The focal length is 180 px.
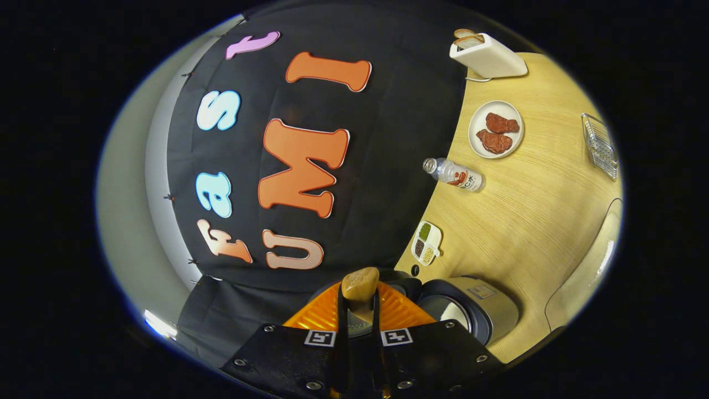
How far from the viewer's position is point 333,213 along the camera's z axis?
0.692 metres

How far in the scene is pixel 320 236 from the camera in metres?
0.735

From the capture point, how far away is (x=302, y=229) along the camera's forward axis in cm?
70.5

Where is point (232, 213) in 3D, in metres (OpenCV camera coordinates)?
(-0.532, 0.051, 0.625)

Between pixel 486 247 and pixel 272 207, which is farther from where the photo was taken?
pixel 272 207

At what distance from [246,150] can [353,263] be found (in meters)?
0.739

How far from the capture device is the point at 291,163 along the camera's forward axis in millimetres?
581

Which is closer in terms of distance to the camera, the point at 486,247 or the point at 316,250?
the point at 486,247

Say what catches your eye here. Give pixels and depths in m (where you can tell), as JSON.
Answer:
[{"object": "toaster", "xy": [487, 55]}, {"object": "small bottle", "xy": [455, 175], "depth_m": 0.392}, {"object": "wire holder", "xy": [601, 147]}, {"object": "cooker", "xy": [476, 311]}, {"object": "pale tray", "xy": [587, 271]}]

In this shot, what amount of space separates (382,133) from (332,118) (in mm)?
186

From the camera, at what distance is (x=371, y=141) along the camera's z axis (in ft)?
1.937

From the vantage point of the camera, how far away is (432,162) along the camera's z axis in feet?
1.350

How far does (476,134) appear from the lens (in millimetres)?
421

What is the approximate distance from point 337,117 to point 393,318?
2.022 feet

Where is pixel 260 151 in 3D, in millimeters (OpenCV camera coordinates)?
(-348, -211, 544)

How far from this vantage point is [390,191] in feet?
2.254

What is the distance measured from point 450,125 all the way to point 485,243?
1.701 ft

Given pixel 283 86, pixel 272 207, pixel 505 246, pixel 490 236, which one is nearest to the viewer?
pixel 505 246
